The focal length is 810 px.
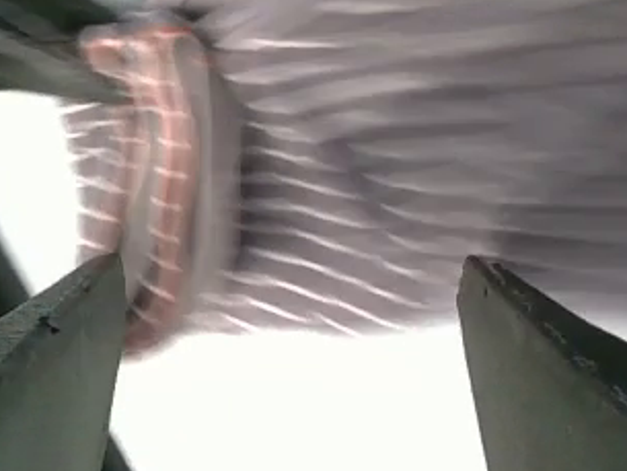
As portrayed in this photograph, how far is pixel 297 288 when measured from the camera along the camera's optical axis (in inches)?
8.06

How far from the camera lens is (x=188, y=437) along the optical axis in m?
0.252

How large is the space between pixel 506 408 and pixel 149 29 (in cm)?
11.0

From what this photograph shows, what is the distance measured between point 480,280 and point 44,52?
101 mm

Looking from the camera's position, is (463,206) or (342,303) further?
(342,303)

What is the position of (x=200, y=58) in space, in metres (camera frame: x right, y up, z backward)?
(-0.026, 0.039, -0.177)

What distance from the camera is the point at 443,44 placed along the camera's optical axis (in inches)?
6.34

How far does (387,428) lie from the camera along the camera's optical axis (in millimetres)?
215

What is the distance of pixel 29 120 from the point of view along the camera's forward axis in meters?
0.240

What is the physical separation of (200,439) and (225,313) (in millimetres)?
53

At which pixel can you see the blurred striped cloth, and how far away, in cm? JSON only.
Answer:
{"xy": [560, 130], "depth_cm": 15.7}

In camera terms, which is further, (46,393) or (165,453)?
(165,453)

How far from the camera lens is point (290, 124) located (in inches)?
7.29

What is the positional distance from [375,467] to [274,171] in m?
0.086

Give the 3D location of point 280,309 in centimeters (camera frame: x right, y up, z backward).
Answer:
(-0.9, -1.9, -21.1)

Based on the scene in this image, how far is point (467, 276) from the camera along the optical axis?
0.483ft

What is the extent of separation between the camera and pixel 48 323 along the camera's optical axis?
0.347 ft

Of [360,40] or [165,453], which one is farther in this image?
[165,453]
